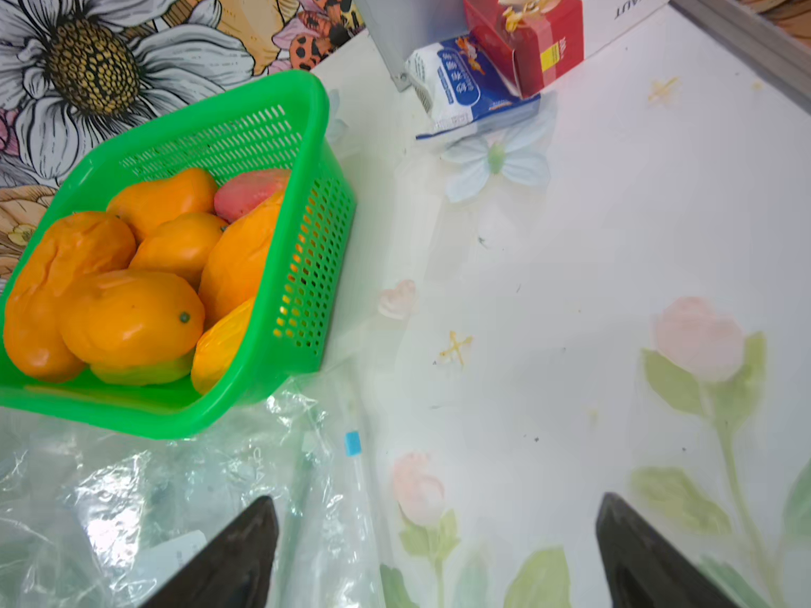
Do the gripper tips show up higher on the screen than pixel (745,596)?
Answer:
yes
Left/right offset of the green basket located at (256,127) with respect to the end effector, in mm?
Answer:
left 170 millimeters
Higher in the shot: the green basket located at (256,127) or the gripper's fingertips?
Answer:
the green basket located at (256,127)
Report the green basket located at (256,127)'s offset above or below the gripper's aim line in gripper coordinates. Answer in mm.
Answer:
up 79 millimeters
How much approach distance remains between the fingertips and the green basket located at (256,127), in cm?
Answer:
30.1 centimeters
